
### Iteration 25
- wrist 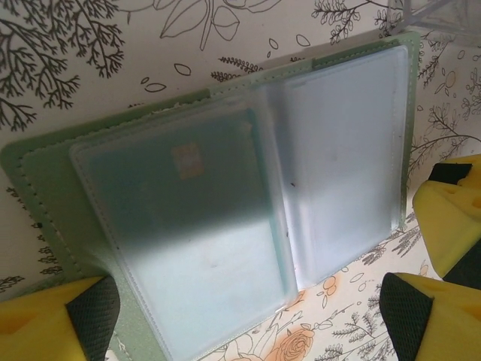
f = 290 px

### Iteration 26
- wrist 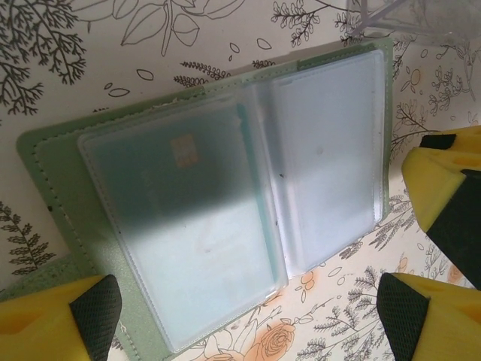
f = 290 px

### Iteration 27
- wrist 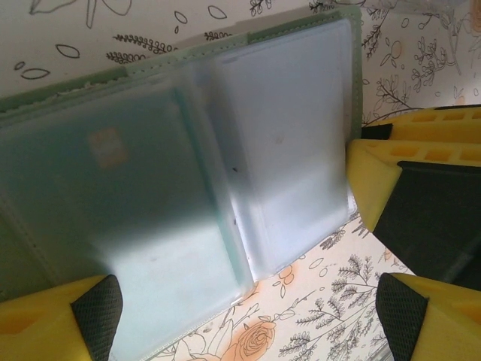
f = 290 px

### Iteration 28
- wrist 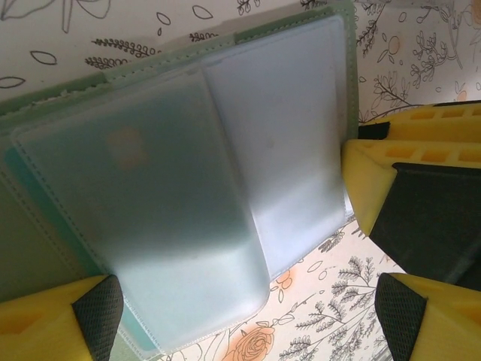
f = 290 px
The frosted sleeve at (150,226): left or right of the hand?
With the gripper as reference, the frosted sleeve at (150,226) sits to the left.

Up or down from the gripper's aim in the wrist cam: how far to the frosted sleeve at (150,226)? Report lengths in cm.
On the wrist cam picture, the frosted sleeve at (150,226) is away from where the fingers aim, vertically, by 1.7 cm up.

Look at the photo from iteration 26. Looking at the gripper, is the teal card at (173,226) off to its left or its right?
Horizontally, the teal card at (173,226) is offset from the gripper to the left.

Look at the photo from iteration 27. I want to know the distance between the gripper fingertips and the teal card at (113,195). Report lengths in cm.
The teal card at (113,195) sits 5.2 cm from the gripper's fingertips.

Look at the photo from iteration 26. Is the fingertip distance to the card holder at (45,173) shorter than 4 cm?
No.

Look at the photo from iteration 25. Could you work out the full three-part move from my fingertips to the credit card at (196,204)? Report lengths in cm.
The fingertips will meet the credit card at (196,204) after a gripper-frame move of 1.8 cm to the left, 2.1 cm up and 1.7 cm forward.

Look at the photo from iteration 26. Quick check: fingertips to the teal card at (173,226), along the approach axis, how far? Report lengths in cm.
Along where the gripper points, the separation between its tips and the teal card at (173,226) is 2.5 cm.

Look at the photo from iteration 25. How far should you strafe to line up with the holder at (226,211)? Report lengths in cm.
The side-to-side move that centers the gripper on the holder at (226,211) is 0.8 cm to the left.

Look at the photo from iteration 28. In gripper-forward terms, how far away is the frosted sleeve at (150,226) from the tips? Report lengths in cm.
Measured along the approach axis, the fingertips are short of the frosted sleeve at (150,226) by 1.0 cm.

